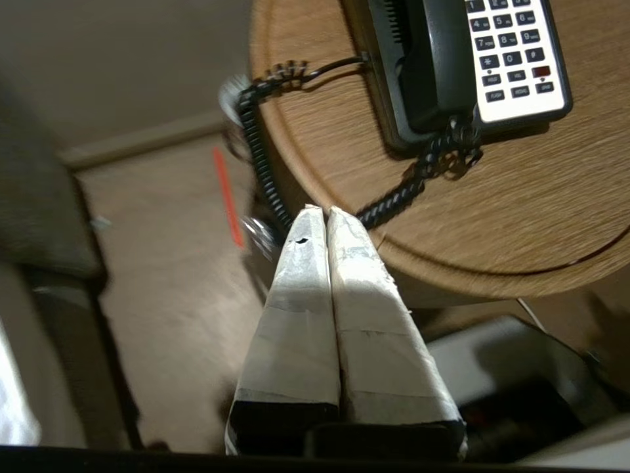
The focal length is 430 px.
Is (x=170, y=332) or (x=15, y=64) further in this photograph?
(x=170, y=332)

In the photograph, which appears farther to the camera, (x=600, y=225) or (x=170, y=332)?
(x=170, y=332)

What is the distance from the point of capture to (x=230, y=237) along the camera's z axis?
1.011 m

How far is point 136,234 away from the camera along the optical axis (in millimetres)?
977

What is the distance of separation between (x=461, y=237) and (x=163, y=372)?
2.523 ft

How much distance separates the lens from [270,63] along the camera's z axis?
0.373 meters

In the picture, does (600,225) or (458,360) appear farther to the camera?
(458,360)

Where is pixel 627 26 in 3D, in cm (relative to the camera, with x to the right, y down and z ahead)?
(28.8, -19.4, 41.9)

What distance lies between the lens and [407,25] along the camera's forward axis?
32.6 centimetres

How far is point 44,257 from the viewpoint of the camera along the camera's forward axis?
0.532 meters

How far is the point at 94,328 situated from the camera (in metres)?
0.755

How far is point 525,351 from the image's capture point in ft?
2.485

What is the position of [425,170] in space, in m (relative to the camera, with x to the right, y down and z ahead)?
(0.081, -0.049, 0.324)

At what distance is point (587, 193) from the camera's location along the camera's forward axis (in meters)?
0.371

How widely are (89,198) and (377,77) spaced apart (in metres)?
0.859

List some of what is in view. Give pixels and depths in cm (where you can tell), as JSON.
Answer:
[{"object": "handset", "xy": [443, 58], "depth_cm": 30.6}, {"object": "cord", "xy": [389, 206]}]

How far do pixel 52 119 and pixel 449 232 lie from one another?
655 mm

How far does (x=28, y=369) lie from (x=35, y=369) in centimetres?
2.0
